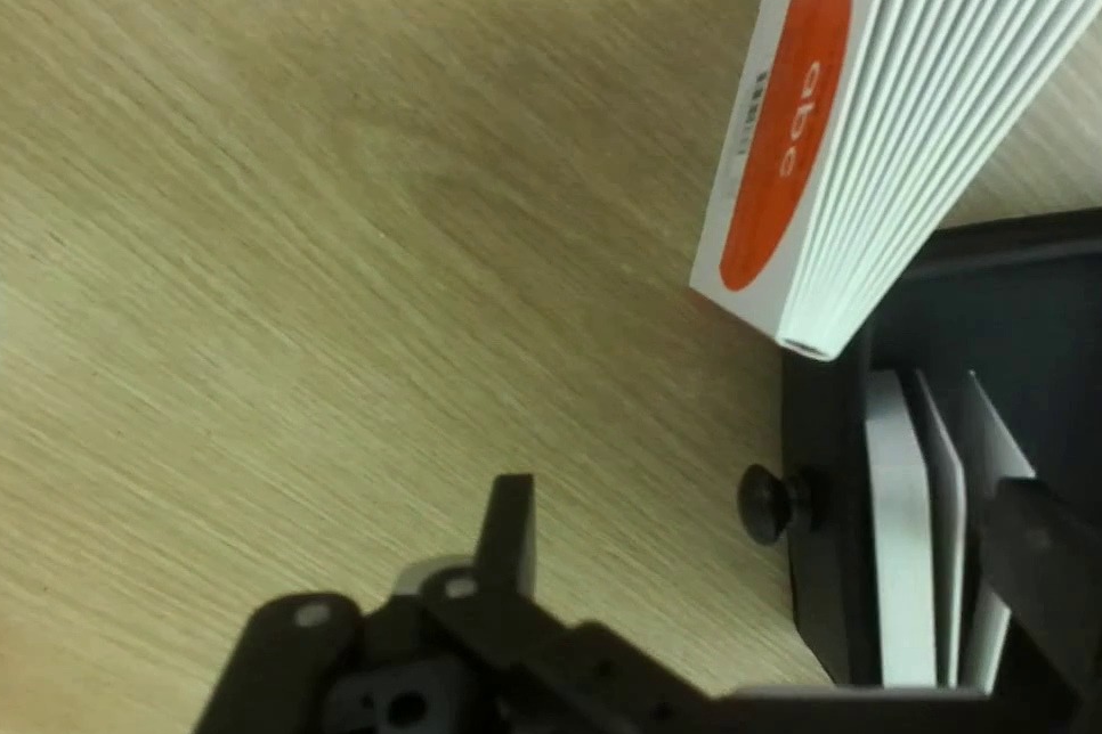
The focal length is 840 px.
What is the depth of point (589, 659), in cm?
9.2
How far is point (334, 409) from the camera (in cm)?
26.2
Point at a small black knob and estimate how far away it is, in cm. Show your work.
Position in the image: (770, 496)
Edge pixels: (772, 473), (772, 544)
Span in pixels = 544 - 473 = 71 px
Actual span ~ 2.1 cm
Distance = focal length * actual span / span in pixels = 840 * 2.1 / 71 = 24.8 cm
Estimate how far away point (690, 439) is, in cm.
27.4
